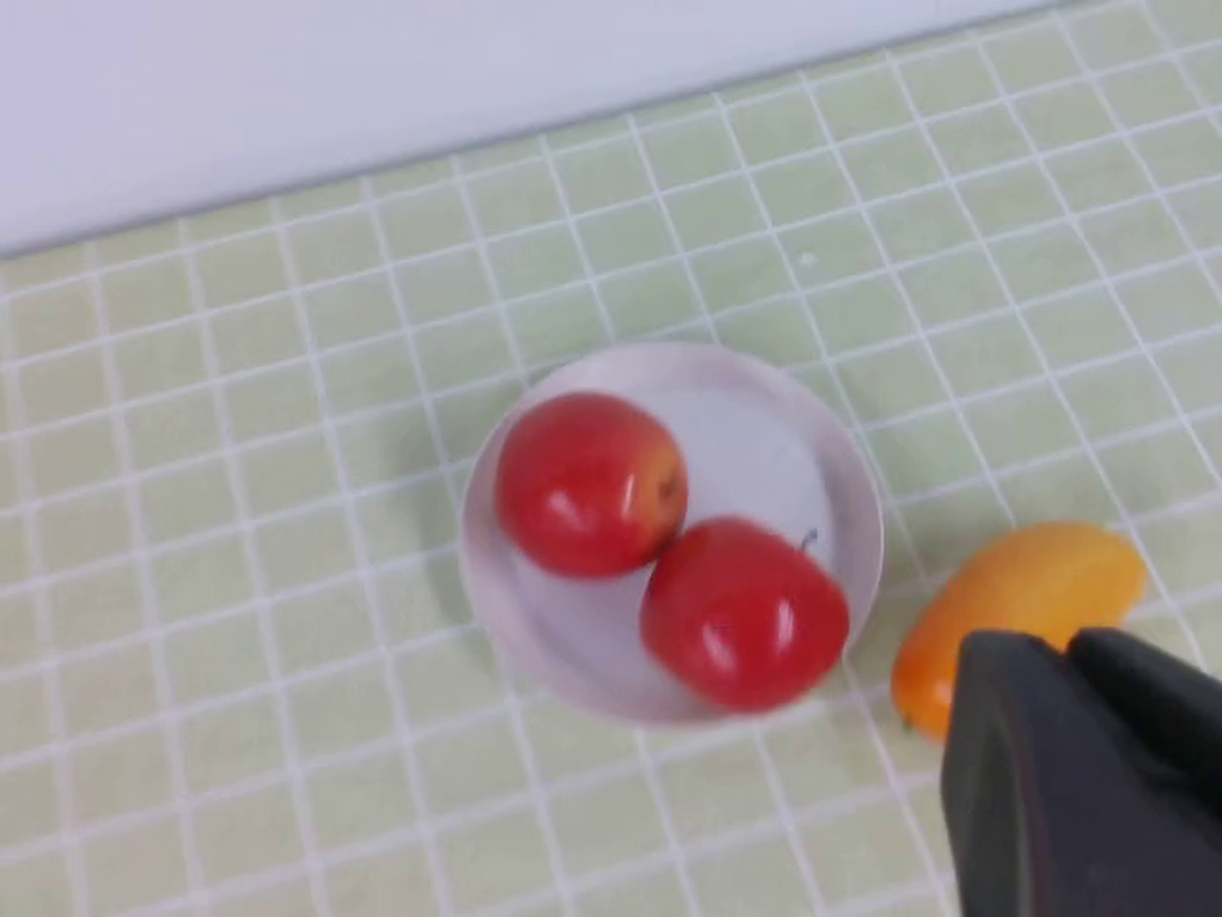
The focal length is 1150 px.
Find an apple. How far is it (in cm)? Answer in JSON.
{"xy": [592, 476], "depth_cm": 46.5}
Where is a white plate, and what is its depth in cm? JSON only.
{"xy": [774, 459], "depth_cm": 54.2}
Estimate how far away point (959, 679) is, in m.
0.109
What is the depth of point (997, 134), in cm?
61.0
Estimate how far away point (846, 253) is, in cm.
58.9
